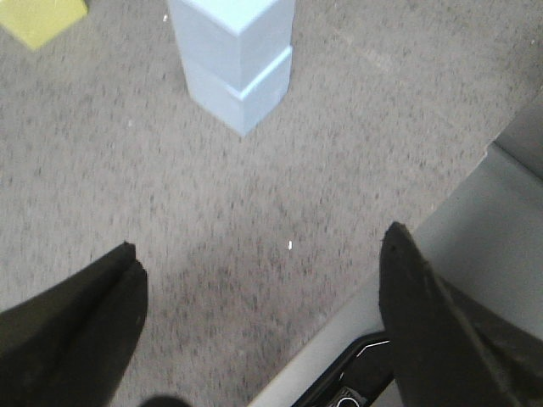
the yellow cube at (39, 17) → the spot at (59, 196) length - 157 millimetres
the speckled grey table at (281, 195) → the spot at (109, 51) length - 204 millimetres
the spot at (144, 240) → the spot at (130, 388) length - 98 millimetres
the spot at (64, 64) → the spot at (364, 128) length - 265 millimetres
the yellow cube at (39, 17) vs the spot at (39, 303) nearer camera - the spot at (39, 303)
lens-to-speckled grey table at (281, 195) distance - 327 millimetres
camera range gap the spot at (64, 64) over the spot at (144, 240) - 58 millimetres
